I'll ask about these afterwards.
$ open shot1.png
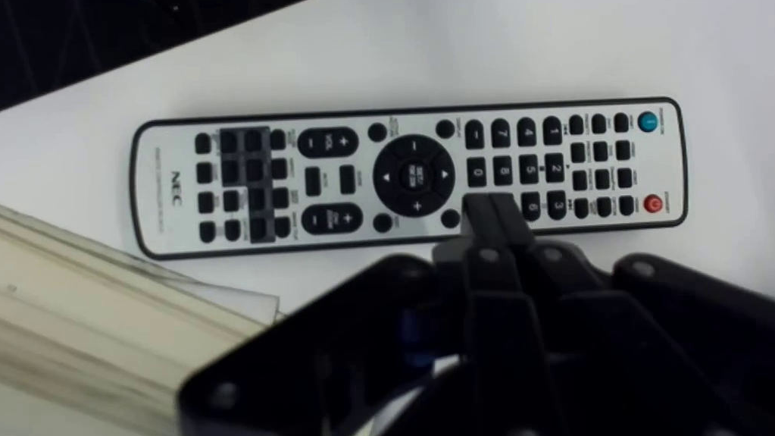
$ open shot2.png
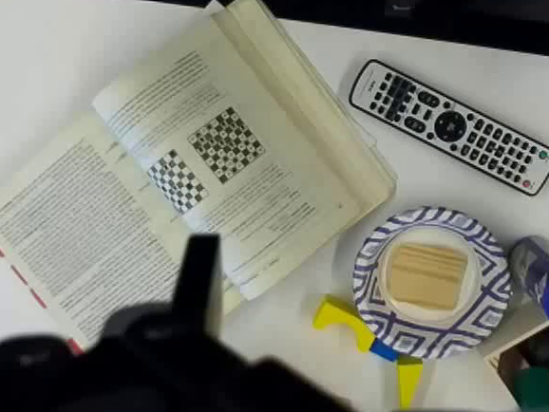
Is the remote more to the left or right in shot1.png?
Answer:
left
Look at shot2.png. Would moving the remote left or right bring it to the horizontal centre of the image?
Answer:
left
